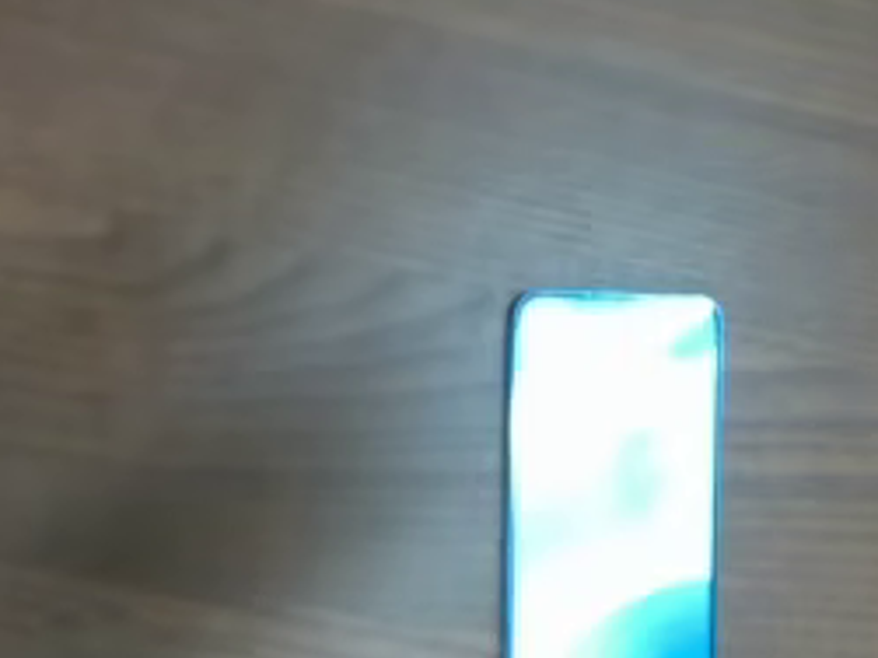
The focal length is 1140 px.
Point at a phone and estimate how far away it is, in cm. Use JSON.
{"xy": [613, 351], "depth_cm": 40.1}
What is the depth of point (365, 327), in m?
0.397
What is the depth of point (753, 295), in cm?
41.8
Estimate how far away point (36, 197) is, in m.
0.382
